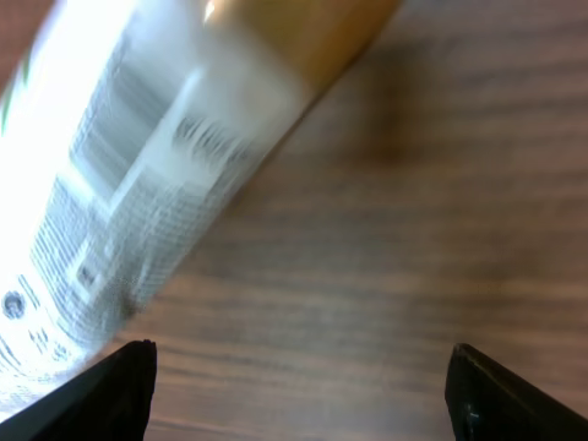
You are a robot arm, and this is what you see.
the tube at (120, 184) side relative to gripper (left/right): Left
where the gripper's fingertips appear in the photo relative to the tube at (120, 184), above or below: Below
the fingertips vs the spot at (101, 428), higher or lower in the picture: Higher
